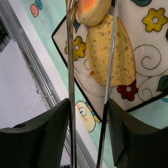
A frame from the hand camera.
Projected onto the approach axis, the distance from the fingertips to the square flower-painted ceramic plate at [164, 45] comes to 9 cm.
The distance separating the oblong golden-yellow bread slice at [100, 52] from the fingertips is 11 cm.
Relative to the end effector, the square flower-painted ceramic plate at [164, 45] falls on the right.
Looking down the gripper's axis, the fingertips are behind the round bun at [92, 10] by 12 cm.
